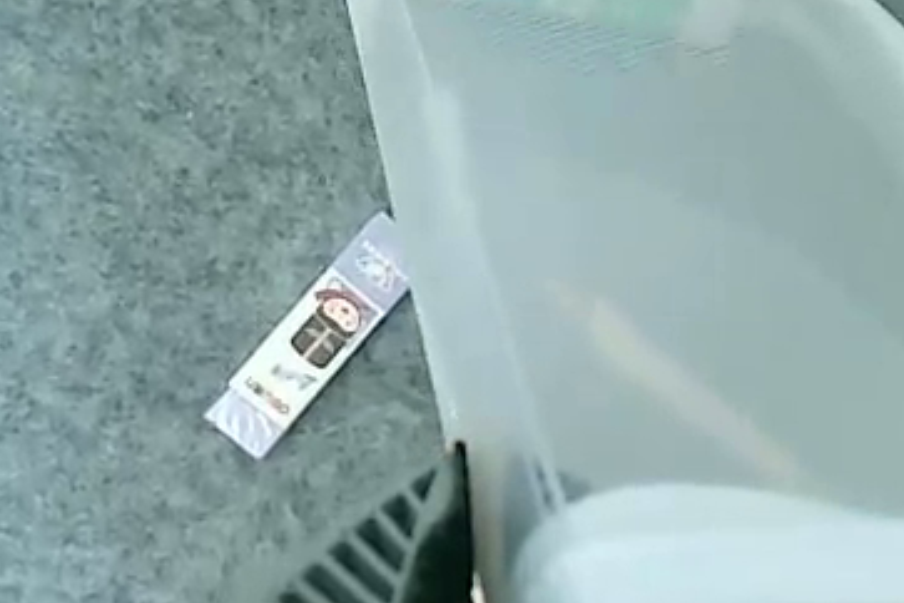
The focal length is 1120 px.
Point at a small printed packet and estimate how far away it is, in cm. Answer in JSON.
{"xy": [359, 287], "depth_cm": 25.5}
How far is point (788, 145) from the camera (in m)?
0.257
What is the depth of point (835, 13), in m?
0.268
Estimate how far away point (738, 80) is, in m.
0.262
